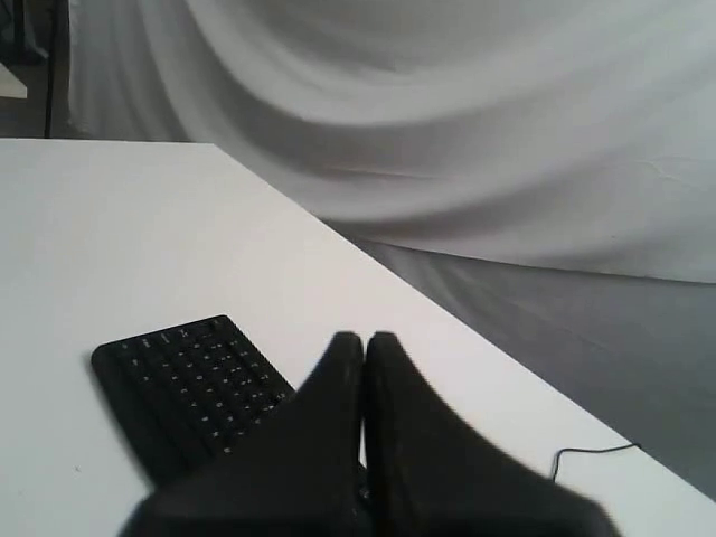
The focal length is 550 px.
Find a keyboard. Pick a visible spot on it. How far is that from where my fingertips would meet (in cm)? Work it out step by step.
Where the fingertips would meet: at (364, 400), depth ≈ 12.0 cm
Keyboard: at (190, 388), depth ≈ 49.8 cm
Forward = object depth - fingertip depth = 49.8 - 12.0 = 37.8 cm
Right of the fingertips ≈ -15.1 cm
Down from the fingertips ≈ 9.5 cm
Straight-line distance = sqrt(forward^2 + right^2 + down^2) = sqrt(37.8^2 + (-15.1)^2 + 9.5^2) = 41.8 cm
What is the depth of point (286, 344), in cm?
62.6
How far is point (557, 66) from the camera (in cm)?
111.4
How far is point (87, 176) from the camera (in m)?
0.869
